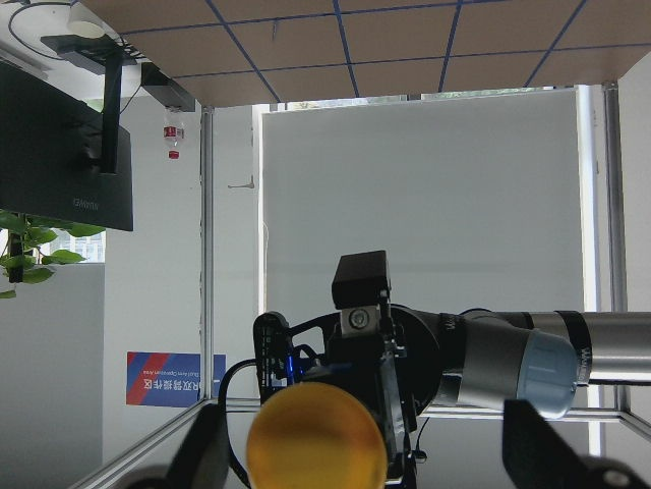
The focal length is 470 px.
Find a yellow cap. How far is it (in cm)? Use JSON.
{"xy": [315, 438], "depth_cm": 12.0}
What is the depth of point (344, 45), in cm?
106.3
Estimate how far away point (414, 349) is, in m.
0.313
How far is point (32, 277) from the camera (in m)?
2.712
